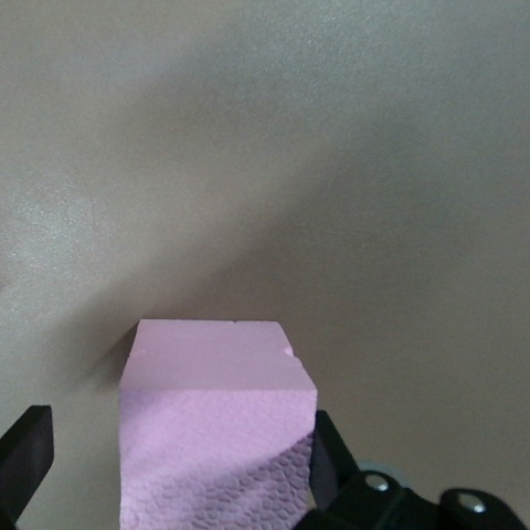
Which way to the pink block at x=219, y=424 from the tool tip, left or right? The answer is right.
